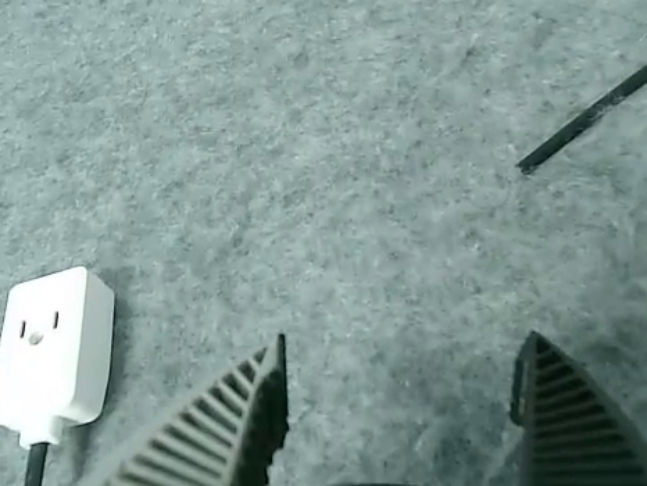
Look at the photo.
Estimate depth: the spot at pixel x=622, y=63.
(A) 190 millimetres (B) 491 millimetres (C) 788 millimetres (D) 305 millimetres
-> A
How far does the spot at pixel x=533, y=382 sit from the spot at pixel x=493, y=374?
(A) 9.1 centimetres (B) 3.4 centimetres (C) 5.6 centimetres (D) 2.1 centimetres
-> C
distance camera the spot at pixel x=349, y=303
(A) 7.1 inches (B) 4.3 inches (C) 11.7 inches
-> A
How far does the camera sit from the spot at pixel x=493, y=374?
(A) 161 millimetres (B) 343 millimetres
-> A
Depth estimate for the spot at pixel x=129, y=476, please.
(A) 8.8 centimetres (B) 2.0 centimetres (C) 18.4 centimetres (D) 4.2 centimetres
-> A
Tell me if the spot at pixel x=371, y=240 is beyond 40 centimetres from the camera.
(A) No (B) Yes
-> A
